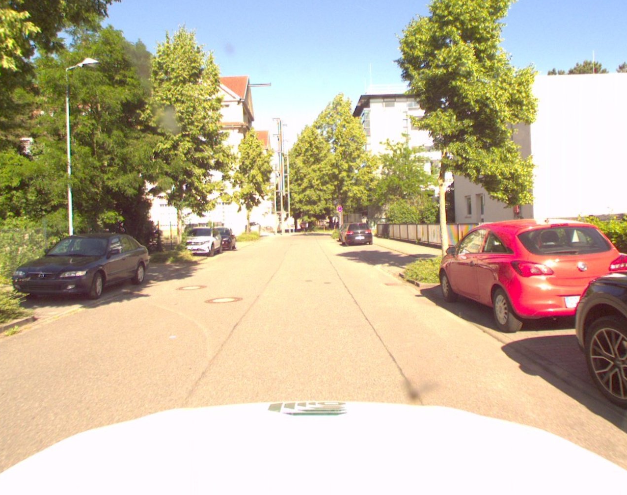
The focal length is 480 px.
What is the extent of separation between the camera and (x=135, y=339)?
21.7 feet

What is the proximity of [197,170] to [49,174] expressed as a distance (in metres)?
6.18

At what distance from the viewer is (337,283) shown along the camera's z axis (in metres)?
11.8

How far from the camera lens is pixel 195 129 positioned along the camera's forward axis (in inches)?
801

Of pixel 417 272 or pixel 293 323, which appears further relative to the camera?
pixel 417 272

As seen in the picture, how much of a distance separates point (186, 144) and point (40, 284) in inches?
446

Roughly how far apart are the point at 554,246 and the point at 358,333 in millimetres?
2776

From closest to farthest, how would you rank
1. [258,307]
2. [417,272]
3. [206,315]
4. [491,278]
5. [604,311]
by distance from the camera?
[604,311] → [491,278] → [206,315] → [258,307] → [417,272]

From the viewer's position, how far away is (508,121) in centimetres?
1099

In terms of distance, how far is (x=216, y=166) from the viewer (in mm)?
23606

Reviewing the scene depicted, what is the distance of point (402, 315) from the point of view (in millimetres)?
7679

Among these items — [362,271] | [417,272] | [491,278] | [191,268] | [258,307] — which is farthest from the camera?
[191,268]

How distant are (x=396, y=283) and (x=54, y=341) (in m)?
7.61

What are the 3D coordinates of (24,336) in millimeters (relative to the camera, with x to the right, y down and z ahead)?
(-4327, 1304, 7074)

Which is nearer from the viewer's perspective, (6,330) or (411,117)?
(6,330)

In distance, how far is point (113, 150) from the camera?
692 inches

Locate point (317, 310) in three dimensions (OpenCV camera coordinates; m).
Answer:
(0.05, 1.05, 8.32)

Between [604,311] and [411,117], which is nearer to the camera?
[604,311]

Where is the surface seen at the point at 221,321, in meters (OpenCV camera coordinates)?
(-1.45, 1.13, 7.48)

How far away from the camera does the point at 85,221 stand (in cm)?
1831

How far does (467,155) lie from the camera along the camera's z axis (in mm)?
11639

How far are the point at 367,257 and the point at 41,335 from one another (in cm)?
1468

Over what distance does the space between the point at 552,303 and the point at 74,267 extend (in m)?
8.81
